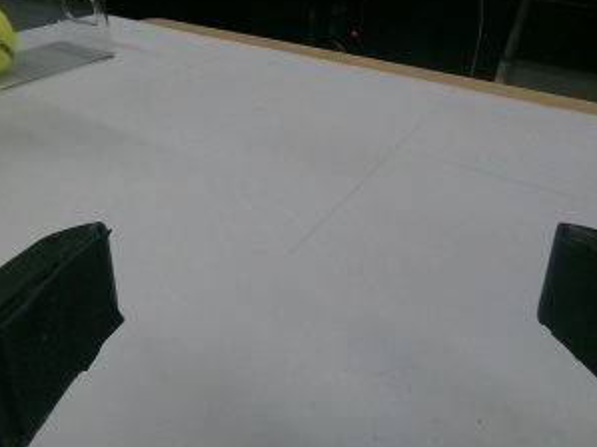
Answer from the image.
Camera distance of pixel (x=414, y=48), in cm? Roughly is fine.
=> About 169 centimetres from the camera.
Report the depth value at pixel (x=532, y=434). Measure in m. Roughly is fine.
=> It's about 0.15 metres away.
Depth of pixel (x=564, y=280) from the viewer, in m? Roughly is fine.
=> The depth is 0.09 metres.
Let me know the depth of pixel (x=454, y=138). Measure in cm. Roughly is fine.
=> It's about 33 centimetres away.
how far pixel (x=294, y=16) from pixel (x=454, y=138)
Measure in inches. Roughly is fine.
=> The distance is about 51 inches.
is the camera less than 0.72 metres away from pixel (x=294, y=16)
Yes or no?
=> No.
